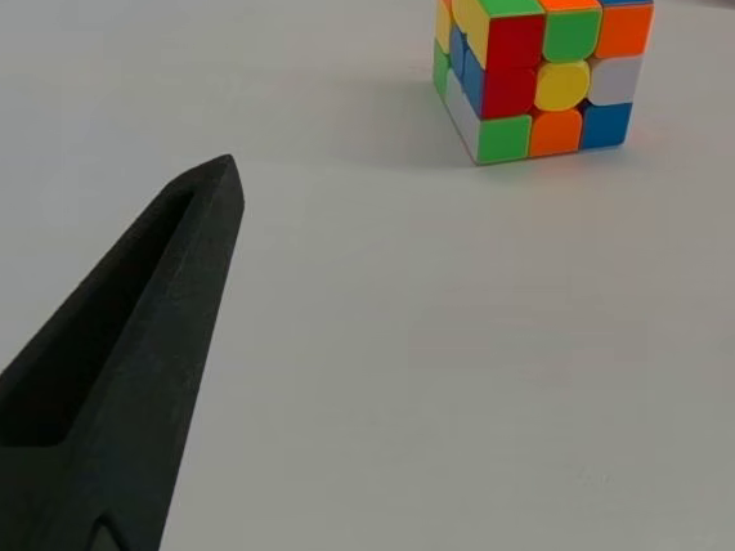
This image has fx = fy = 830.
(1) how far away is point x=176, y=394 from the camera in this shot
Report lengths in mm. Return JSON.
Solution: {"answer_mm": 98}
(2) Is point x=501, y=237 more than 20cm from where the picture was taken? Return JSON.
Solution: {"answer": true}
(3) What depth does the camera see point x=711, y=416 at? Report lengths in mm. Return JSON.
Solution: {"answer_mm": 204}
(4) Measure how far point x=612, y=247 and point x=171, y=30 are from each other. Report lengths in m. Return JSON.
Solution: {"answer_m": 0.202}
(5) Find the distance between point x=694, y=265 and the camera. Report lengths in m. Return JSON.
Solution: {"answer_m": 0.242}
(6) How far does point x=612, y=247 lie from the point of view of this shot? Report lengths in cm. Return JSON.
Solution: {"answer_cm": 24.8}
